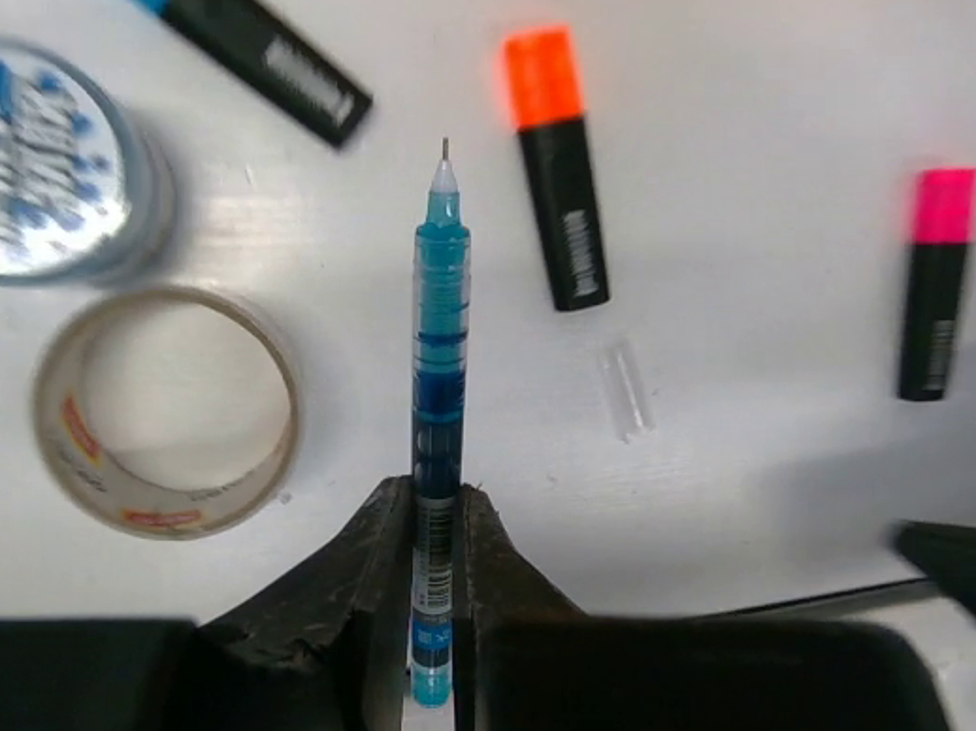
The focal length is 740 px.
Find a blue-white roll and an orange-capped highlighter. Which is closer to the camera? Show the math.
Blue-white roll: pixel (8, 164), depth ≈ 19.4 cm
Orange-capped highlighter: pixel (549, 113), depth ≈ 27.7 cm
Comparison: 19.4 < 27.7
Closer: blue-white roll
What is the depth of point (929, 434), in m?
0.360
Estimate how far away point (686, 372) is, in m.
0.325
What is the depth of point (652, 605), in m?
0.343
